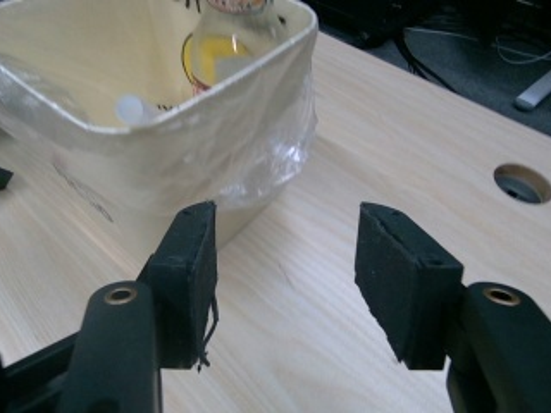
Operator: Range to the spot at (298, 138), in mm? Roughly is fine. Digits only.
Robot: 240
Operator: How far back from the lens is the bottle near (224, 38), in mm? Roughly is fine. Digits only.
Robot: 204
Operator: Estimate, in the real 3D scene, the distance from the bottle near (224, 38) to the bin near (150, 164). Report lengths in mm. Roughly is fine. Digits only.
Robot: 88
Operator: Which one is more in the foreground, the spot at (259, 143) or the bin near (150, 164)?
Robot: bin near (150, 164)
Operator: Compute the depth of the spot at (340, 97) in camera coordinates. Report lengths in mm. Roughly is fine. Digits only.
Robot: 414
